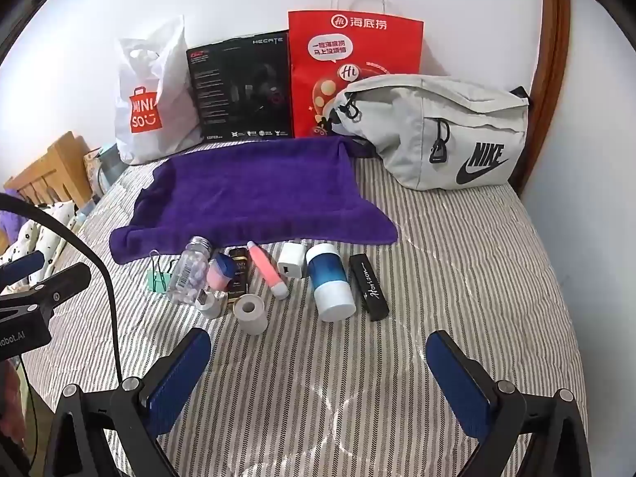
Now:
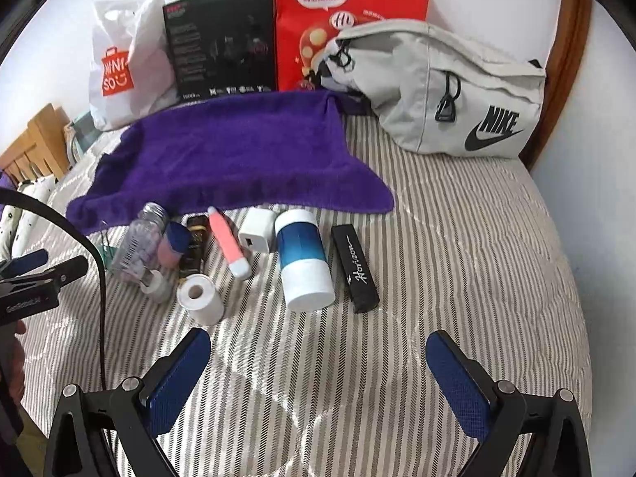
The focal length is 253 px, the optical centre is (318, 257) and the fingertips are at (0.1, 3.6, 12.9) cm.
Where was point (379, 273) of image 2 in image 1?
[387, 291]
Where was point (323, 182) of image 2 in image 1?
[339, 221]
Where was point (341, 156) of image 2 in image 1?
[352, 198]
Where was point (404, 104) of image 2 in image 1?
[404, 150]
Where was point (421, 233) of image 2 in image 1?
[420, 257]
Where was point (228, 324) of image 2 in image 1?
[272, 333]
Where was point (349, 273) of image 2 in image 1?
[365, 291]
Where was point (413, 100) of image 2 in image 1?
[410, 145]
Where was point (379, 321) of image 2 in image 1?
[390, 327]
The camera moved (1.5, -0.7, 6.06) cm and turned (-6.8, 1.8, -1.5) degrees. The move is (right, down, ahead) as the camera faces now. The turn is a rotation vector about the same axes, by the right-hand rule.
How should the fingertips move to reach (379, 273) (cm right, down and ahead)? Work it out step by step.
Same point in image 1: (387, 291)
Lens distortion: too large to triangulate
Depth by eye ≈ 20.8 cm
Right of the camera = (x − centre x) × depth / focal length = (379 − 318) × 20.8 / 253 = 5.0 cm
Down from the camera = (y − centre y) × depth / focal length = (273 − 257) × 20.8 / 253 = 1.3 cm
From the fingertips = (right, down, depth) − fingertips = (5.0, 1.3, 20.8) − (0.1, 3.6, 12.9) = (4.9, -2.3, 7.9) cm
Would the fingertips close on that exact spot? no
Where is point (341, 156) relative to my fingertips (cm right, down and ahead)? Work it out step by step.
Same point in image 1: (352, 198)
Lens distortion: too large to triangulate
Depth by eye ≈ 23.8 cm
Right of the camera ≈ 2.2 cm
Down from the camera ≈ -10.1 cm
From the fingertips = (right, down, depth) − fingertips = (2.2, -10.1, 23.8) − (0.1, 3.6, 12.9) = (2.1, -13.7, 10.9) cm
Would the fingertips close on that exact spot? no
